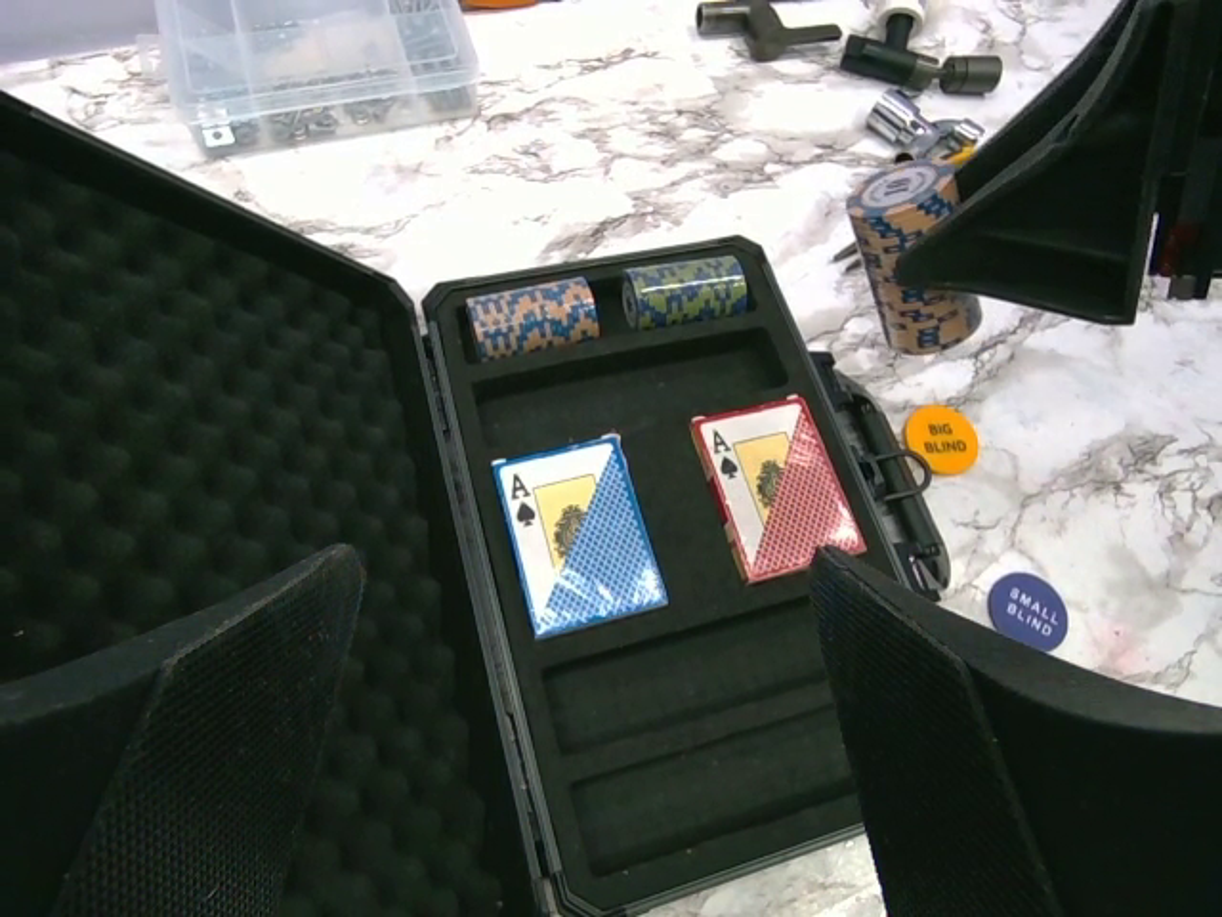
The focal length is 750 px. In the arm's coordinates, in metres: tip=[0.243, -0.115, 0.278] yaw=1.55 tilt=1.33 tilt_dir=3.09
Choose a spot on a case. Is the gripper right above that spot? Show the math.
Case: at (652, 755)
Spot straight below the gripper: (553, 714)
Offset right in the picture ≈ 0.045 m
Offset up in the picture ≈ -0.018 m
Picture right, in the arm's axes = (cos(yaw), sin(yaw)) = (cos(1.55), sin(1.55)) = (0.021, 1.000)
Picture up, in the arm's axes = (-sin(yaw), cos(yaw)) = (-1.000, 0.021)
Move = offset right × picture right + offset up × picture up = 0.045 × (0.021, 1.000) + (-0.018) × (-1.000, 0.021) = (0.019, 0.045) m
Target = tip + move = (0.243, -0.115) + (0.019, 0.045) = (0.262, -0.070) m
Distance to move = √(0.019² + 0.045²) = 0.049 m
Lined up (within 0.02 m)? 0.049 ≥ 0.02, so no
